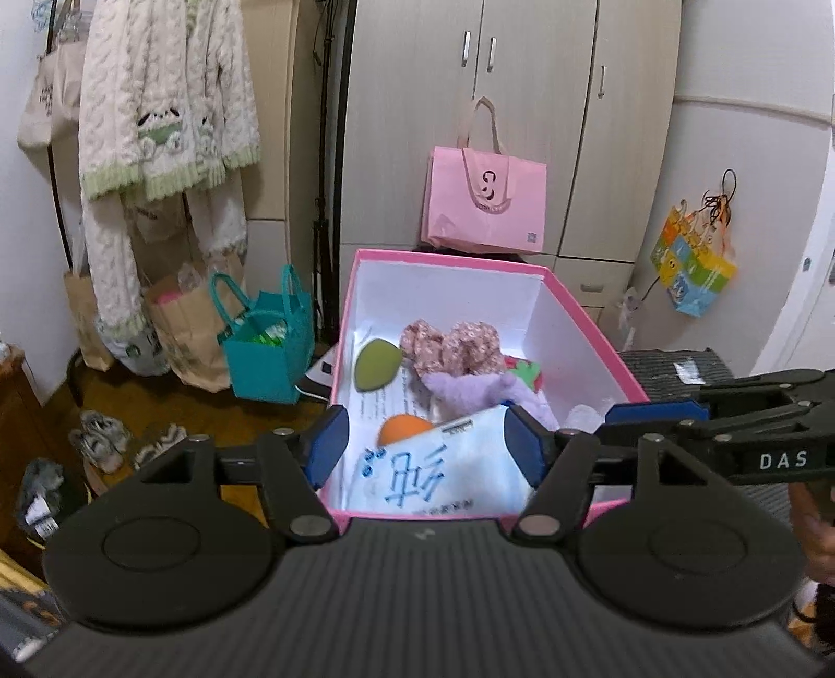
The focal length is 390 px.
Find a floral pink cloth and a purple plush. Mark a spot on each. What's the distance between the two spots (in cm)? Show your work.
Floral pink cloth: pixel (470, 349), depth ≈ 32.6 cm
Purple plush: pixel (468, 394), depth ≈ 27.3 cm
Offset in the image plane ≈ 3.0 cm
Depth offset = 32.6 - 27.3 = 5.3 cm
Straight-line distance = √(offset in the image plane² + depth offset²) = √(3.0² + 5.3²) = 6.1 cm
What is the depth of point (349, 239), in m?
1.100
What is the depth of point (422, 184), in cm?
104.2
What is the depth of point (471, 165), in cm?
94.5
